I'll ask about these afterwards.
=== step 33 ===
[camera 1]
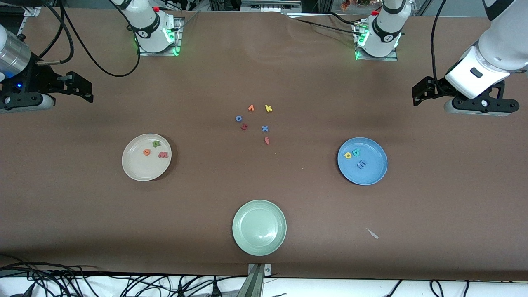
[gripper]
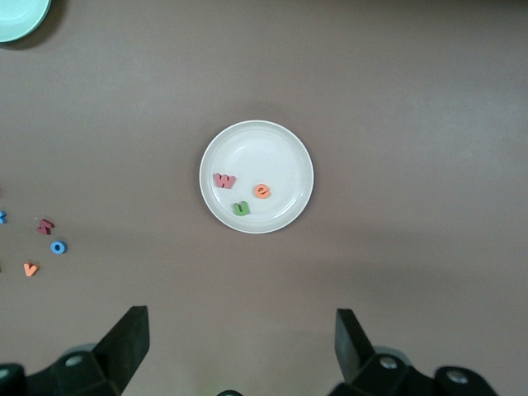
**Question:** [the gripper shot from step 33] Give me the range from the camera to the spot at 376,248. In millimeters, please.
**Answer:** 605

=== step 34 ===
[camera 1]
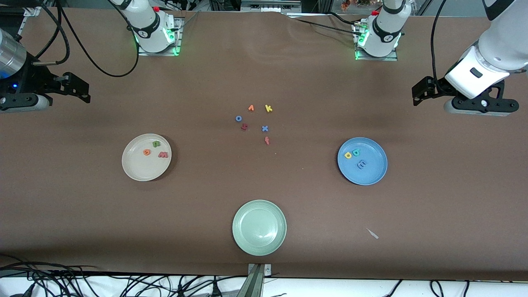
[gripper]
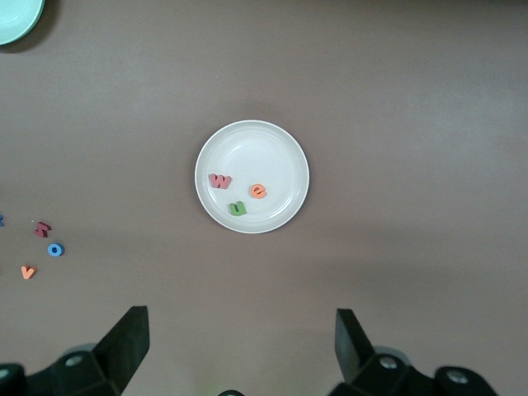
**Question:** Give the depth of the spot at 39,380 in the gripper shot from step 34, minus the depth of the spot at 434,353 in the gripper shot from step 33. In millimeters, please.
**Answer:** -538

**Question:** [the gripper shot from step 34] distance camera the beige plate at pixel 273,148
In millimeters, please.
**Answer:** 563

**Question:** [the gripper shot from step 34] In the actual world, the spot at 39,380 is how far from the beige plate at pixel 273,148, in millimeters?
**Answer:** 491

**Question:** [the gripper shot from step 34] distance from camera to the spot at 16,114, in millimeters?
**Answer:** 561

